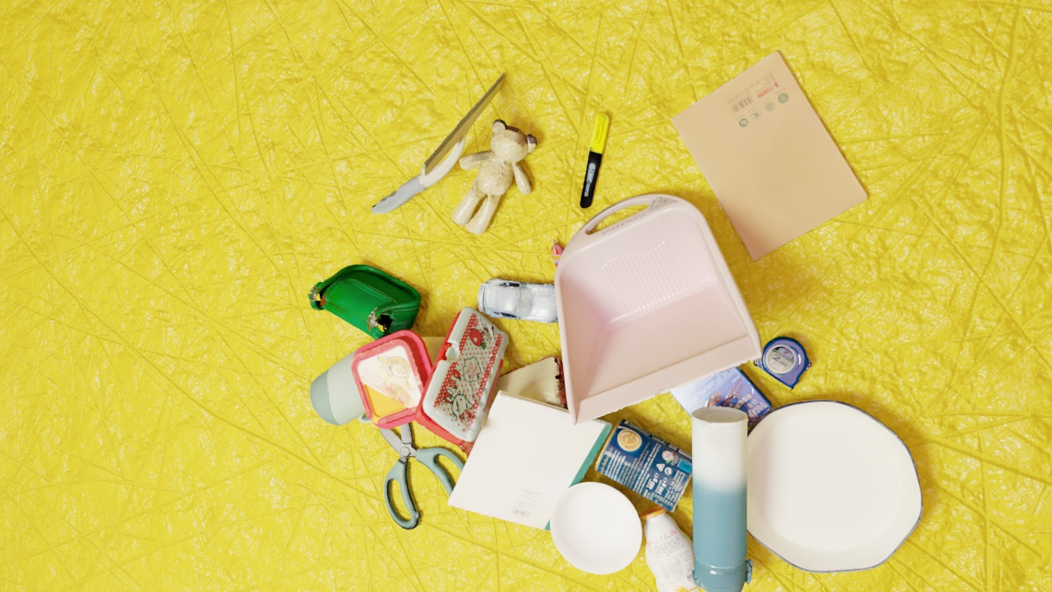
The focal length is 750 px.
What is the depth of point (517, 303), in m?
0.997
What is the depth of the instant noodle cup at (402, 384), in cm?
102.4
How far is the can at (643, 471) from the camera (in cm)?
94.7
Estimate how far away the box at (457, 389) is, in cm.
96.1
